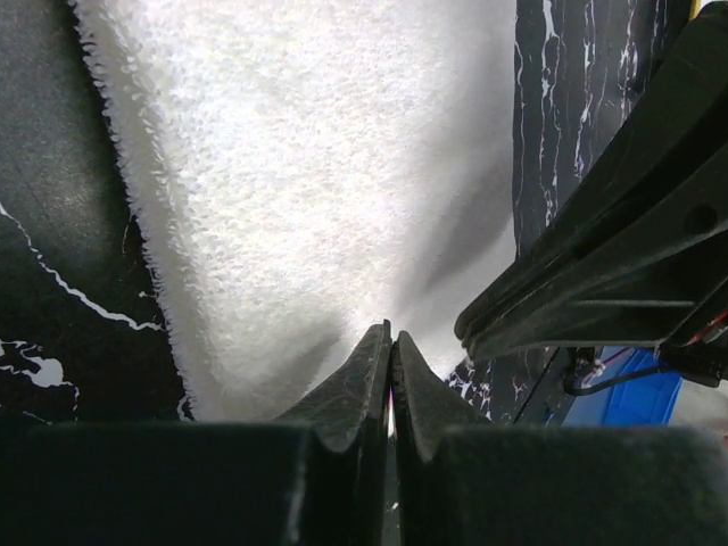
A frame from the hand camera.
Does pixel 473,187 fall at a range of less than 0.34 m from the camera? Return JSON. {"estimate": true}
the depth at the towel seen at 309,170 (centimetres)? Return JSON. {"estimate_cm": 14.2}
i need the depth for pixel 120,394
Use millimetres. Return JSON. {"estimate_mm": 120}
